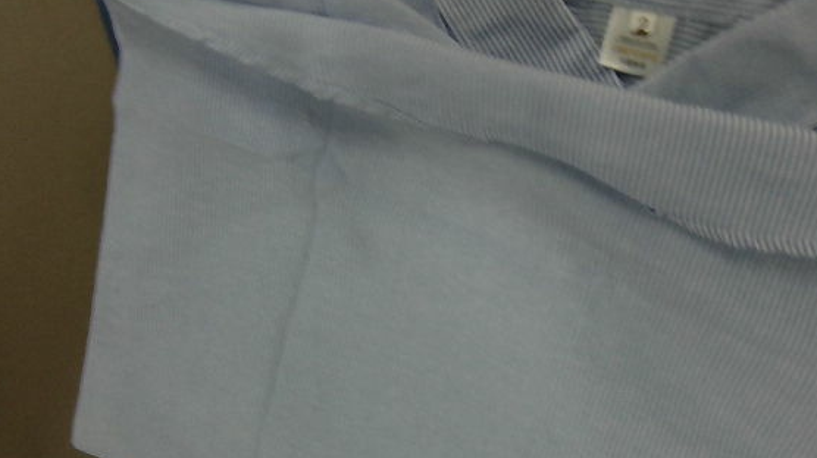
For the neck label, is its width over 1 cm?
Yes
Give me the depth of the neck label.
It's roughly 24.6 cm from the lens.
